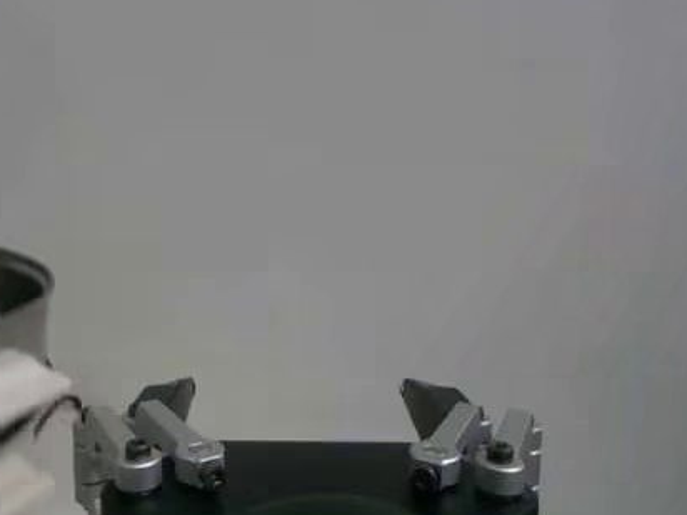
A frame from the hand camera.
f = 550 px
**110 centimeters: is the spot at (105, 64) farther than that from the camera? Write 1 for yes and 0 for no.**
0

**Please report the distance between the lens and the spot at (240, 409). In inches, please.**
22.3 inches

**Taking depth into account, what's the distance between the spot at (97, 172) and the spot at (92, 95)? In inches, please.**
3.3 inches

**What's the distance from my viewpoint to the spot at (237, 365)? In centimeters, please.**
56.2 centimeters

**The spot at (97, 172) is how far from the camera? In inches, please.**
22.6 inches

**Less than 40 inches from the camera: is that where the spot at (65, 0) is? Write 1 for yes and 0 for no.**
1

